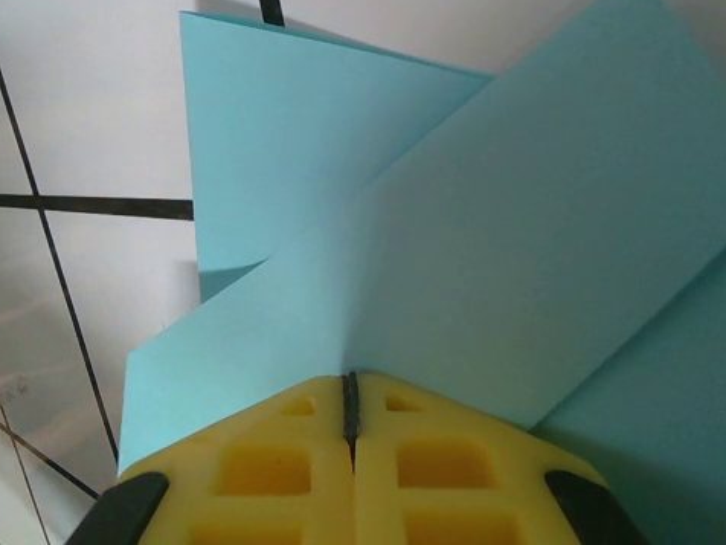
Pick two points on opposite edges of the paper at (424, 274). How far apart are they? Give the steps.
Actual size: about 3.5 cm
Opposite edges: (361, 191), (536, 422)
Apparent size = sqrt((536 - 361)^2 + (422 - 191)^2) = 290 px
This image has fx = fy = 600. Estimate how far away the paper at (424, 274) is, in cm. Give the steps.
Depth = focal length * actual size / apparent size = 600 * 3.5 / 290 = 7.2 cm
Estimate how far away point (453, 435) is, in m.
0.070
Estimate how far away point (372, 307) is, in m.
0.082
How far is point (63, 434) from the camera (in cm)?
19.7
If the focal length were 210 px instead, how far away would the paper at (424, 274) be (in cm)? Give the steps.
Depth = focal length * actual size / apparent size = 210 * 3.5 / 290 = 2.5 cm
